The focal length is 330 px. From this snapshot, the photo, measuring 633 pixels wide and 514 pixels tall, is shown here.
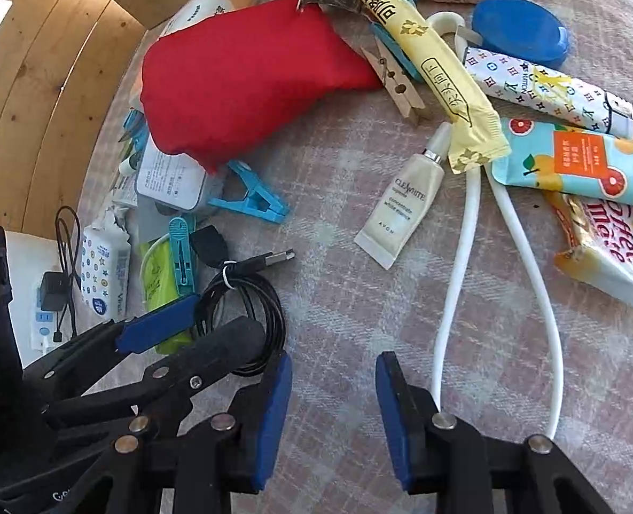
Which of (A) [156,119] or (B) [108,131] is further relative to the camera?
(B) [108,131]

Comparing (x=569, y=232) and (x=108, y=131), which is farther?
(x=108, y=131)

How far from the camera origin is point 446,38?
5.15 inches

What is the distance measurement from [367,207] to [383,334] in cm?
6.0

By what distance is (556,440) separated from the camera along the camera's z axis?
0.09 meters

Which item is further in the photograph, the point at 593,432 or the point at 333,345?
the point at 333,345

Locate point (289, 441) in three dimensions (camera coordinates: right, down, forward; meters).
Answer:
(-0.016, 0.102, 0.162)

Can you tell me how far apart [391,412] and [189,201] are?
163 mm

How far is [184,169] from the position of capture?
7.47 inches

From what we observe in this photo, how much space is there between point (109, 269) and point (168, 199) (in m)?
0.10

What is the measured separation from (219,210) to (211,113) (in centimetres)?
8.3

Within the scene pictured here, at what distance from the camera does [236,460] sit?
0.07 metres

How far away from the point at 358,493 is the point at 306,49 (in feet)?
0.74

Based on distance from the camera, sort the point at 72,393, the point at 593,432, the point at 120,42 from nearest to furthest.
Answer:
1. the point at 593,432
2. the point at 72,393
3. the point at 120,42

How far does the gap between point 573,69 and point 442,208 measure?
0.10 metres

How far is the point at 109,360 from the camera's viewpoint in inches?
6.03

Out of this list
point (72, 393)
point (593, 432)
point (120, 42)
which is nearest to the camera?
point (593, 432)

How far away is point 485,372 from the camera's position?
0.12 meters

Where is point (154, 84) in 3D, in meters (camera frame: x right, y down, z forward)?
(-0.081, -0.086, 0.133)

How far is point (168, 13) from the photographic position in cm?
33.4

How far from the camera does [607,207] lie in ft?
0.29

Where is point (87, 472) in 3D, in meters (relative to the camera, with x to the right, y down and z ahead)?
(-0.054, 0.049, 0.050)

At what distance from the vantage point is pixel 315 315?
0.16 metres
